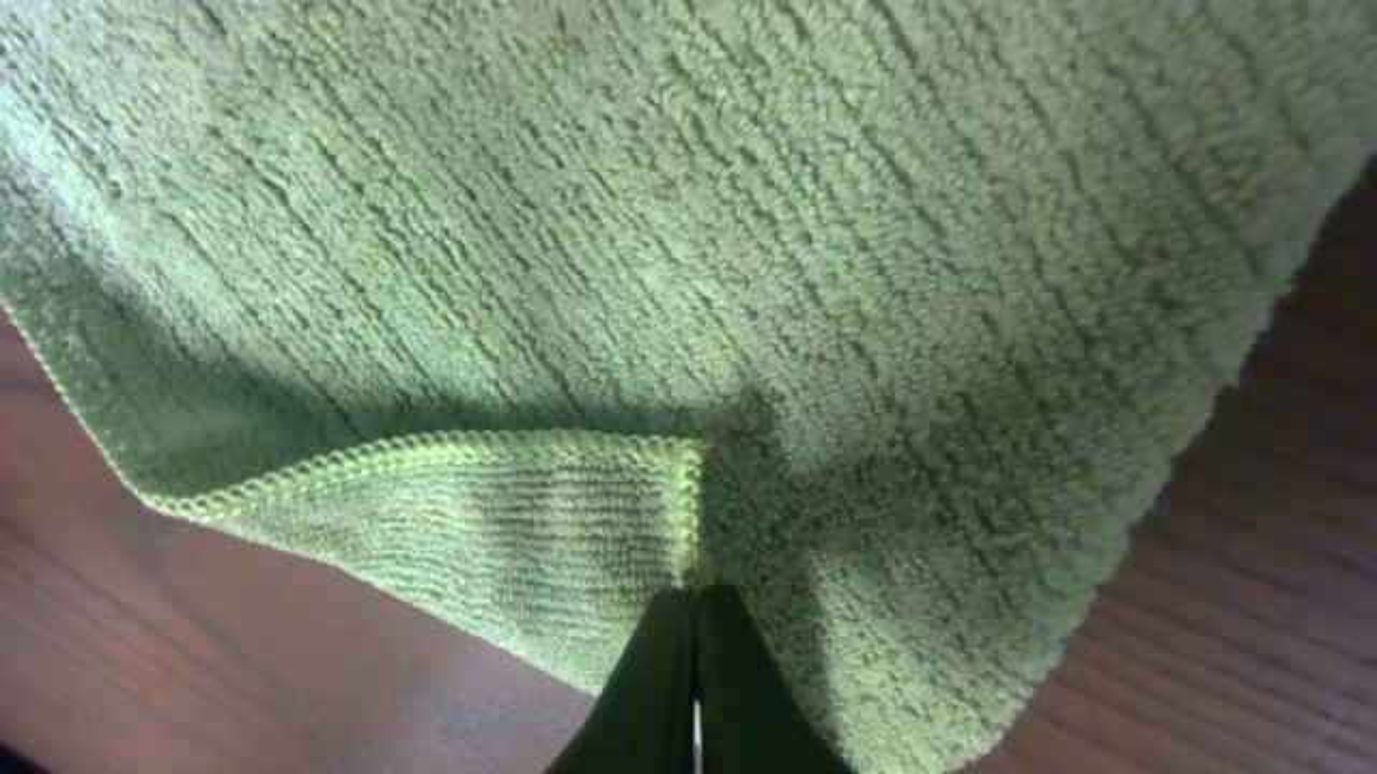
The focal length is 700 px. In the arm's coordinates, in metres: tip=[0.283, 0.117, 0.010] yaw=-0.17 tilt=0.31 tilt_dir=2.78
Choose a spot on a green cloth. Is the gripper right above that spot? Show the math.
Green cloth: pixel (872, 239)
Where the gripper would land: (704, 587)
Gap right in the picture ≈ 0.019 m
Gap up in the picture ≈ 0.053 m
Picture right, in the arm's axes = (cos(yaw), sin(yaw)) = (cos(-0.17), sin(-0.17)) = (0.986, -0.169)
Picture up, in the arm's axes = (-sin(yaw), cos(yaw)) = (0.169, 0.986)
Move = gap right × picture right + gap up × picture up = 0.019 × (0.986, -0.169) + 0.053 × (0.169, 0.986) = (0.028, 0.049) m
New position = tip + move = (0.283, 0.117) + (0.028, 0.049) = (0.311, 0.166) m
Distance to move = √(0.028² + 0.049²) = 0.056 m
Lined up (within 0.02 m)? 0.056 ≥ 0.02, so no
